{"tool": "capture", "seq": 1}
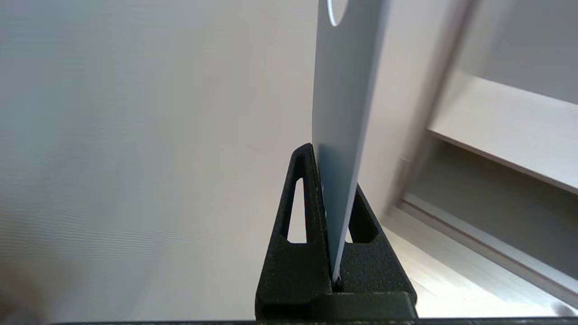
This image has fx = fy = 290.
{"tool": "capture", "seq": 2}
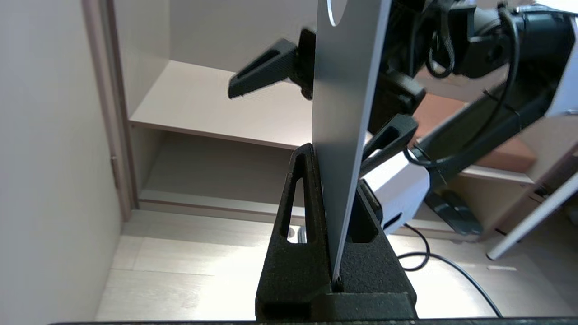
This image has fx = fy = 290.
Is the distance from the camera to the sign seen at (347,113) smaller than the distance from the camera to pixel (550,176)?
yep
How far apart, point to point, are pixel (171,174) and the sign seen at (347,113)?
~119.4 centimetres
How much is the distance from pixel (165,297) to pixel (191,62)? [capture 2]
~88.6 centimetres
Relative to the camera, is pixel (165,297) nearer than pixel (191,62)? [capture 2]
yep
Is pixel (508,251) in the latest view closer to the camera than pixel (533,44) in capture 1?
nope
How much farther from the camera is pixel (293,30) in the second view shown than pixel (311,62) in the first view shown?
88.7 centimetres
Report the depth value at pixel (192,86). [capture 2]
~107.4 centimetres
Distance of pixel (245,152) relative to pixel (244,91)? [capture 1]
~5.3 centimetres
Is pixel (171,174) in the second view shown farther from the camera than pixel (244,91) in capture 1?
yep
